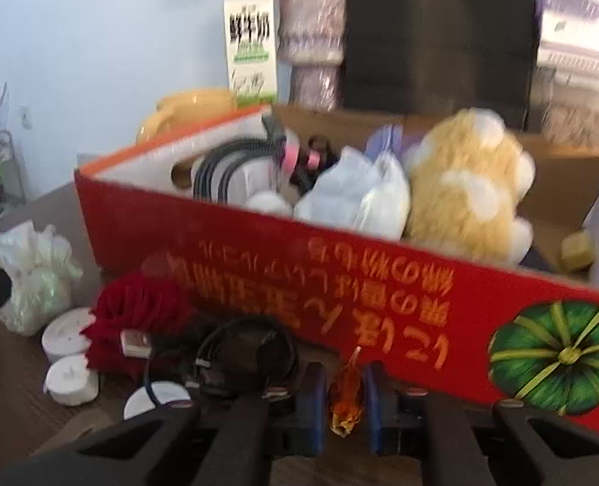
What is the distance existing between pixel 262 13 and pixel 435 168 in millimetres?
493

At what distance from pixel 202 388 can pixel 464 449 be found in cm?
12.8

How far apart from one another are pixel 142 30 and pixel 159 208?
91.7cm

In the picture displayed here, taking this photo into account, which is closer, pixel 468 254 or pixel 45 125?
pixel 468 254

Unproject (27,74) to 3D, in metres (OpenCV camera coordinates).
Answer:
(-0.998, -0.617, 1.284)

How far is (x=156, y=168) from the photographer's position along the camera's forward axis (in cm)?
31.7

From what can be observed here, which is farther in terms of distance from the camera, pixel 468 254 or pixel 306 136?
pixel 306 136

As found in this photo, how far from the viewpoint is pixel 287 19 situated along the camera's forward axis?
1.956 ft

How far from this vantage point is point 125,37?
0.961 meters

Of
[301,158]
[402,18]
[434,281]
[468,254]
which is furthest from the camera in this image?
[402,18]

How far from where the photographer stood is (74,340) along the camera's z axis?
0.689ft

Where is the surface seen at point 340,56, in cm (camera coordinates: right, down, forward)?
(5.5, -27.6, 60.6)

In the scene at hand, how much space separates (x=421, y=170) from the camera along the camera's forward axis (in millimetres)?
220

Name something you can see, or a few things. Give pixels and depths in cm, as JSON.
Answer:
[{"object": "plush toy", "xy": [468, 191], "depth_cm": 18.2}, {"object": "red box", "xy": [403, 310], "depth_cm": 16.7}]

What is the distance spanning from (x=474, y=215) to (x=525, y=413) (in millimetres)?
117

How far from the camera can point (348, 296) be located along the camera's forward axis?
17.9 centimetres

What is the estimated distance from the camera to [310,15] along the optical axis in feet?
1.906

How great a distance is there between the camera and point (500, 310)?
144 mm
